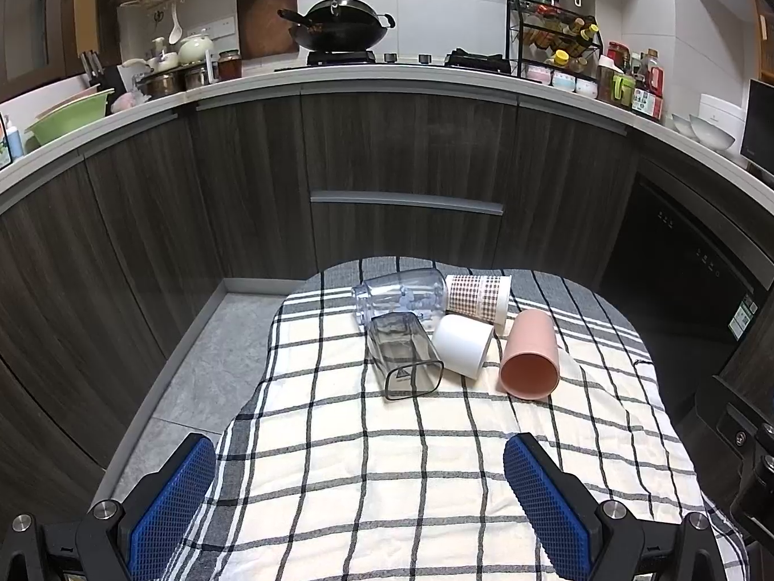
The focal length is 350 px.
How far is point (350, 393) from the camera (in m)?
0.404
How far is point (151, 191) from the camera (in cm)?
79.0
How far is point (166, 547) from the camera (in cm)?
6.7
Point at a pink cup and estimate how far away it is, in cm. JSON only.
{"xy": [529, 367], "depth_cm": 39.3}
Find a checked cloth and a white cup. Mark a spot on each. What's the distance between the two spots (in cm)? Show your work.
Checked cloth: pixel (358, 545), depth ≈ 27.5 cm
White cup: pixel (460, 339), depth ≈ 38.7 cm
Difference in the image plane ≈ 21.7 cm
Depth difference = 38.7 − 27.5 = 11.2 cm
Straight-line distance = √(difference in the image plane² + depth difference²) = √(21.7² + 11.2²) = 24.4 cm
